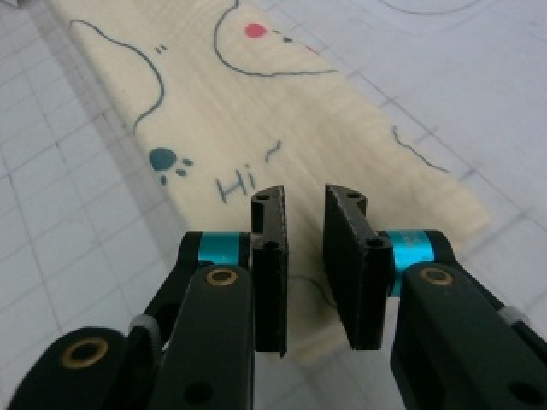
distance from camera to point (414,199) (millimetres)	98
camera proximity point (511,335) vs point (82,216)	point (511,335)
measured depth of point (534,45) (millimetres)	139
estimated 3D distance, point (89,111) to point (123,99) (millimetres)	20
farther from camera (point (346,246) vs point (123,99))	point (123,99)
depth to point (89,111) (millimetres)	165
